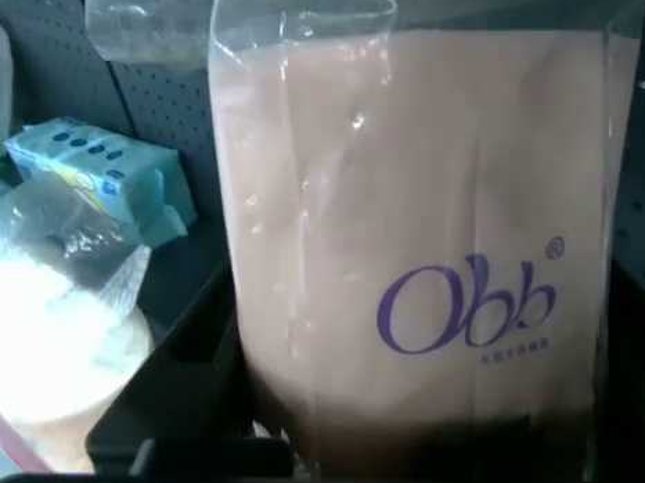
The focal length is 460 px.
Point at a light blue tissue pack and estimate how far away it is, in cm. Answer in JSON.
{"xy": [122, 172], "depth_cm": 52.1}
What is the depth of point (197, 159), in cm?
56.1
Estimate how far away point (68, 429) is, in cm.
21.0
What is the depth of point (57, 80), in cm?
64.1
